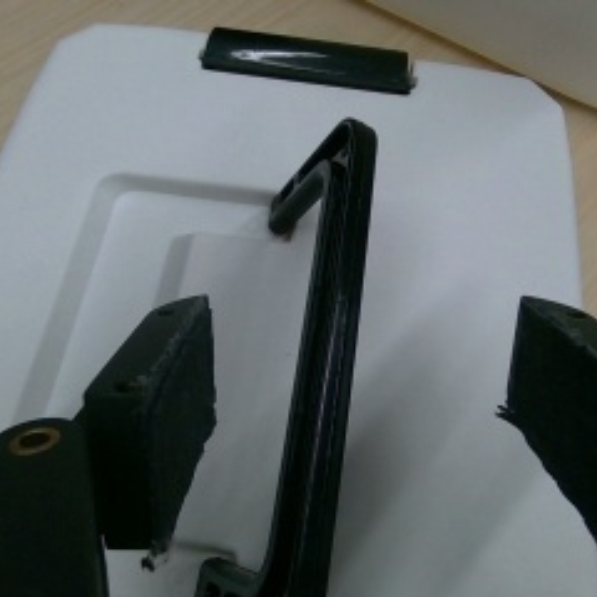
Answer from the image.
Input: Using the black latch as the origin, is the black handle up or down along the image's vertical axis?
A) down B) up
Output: A) down
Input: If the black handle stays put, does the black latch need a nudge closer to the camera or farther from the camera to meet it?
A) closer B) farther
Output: A) closer
